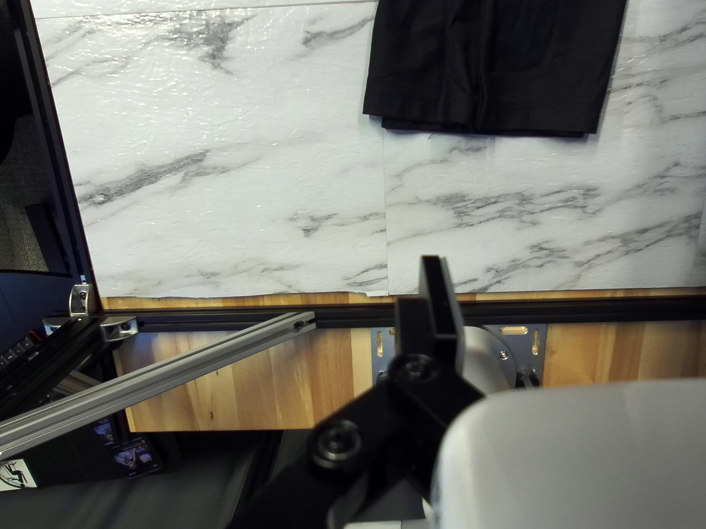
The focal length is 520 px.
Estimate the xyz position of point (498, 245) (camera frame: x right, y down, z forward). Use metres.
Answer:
(0.146, -0.019, 0.514)

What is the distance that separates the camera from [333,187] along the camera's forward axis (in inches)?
19.87

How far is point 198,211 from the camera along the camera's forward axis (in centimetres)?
52.1

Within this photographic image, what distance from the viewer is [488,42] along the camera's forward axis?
0.441 meters

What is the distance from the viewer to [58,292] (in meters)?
0.777

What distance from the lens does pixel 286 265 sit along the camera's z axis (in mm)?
535

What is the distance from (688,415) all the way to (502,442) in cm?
2.7

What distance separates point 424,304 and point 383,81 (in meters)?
0.367

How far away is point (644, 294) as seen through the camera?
523 mm

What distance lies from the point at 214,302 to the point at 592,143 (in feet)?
1.336

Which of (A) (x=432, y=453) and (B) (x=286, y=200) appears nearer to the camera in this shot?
(A) (x=432, y=453)

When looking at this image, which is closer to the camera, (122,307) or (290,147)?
(290,147)

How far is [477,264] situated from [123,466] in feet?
2.779

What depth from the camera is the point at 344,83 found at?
18.62 inches

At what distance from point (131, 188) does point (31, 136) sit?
1.138m

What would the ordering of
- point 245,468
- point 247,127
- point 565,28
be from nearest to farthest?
point 565,28 → point 247,127 → point 245,468

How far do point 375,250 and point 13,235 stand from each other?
4.602 feet

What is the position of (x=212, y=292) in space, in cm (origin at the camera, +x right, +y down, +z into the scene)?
(-14.7, 2.9, 55.0)

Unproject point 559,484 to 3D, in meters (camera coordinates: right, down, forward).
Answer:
(0.026, 0.028, 0.065)

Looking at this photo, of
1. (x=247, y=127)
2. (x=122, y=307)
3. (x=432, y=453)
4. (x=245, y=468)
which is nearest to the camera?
(x=432, y=453)

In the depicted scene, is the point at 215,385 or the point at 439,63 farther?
the point at 215,385

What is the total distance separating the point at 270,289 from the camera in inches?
21.44

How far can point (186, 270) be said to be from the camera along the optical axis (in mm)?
543
